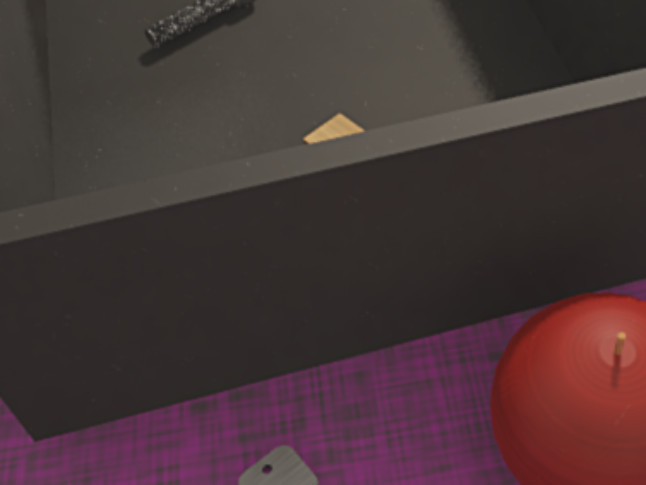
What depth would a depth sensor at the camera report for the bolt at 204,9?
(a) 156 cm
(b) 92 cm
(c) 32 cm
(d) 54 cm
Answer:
(d) 54 cm
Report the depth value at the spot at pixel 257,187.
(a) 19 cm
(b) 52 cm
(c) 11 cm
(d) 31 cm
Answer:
(d) 31 cm
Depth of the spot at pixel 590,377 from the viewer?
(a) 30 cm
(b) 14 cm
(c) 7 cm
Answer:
(a) 30 cm
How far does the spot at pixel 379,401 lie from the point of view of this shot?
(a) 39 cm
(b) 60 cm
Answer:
(a) 39 cm
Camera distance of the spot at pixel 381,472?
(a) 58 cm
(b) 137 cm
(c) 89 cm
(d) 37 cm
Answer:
(d) 37 cm
